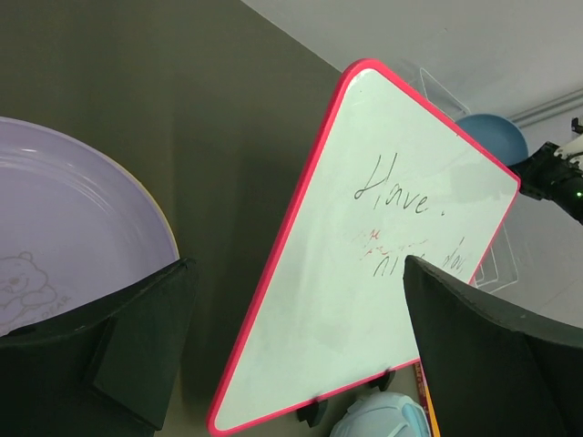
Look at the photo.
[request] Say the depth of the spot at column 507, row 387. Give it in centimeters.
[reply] 7.2 cm
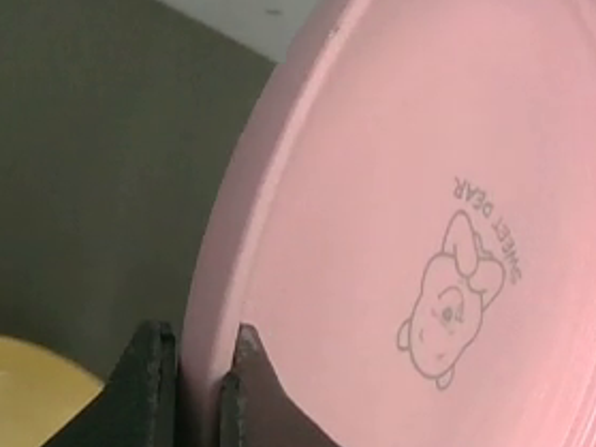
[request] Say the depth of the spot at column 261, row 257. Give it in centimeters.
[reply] 14.9 cm
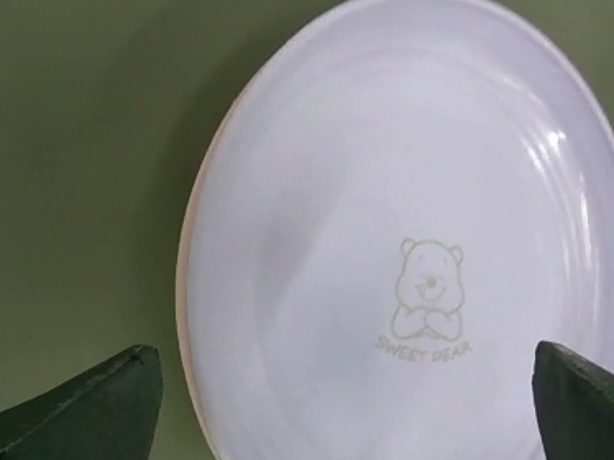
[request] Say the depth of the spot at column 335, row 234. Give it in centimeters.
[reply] 22.1 cm
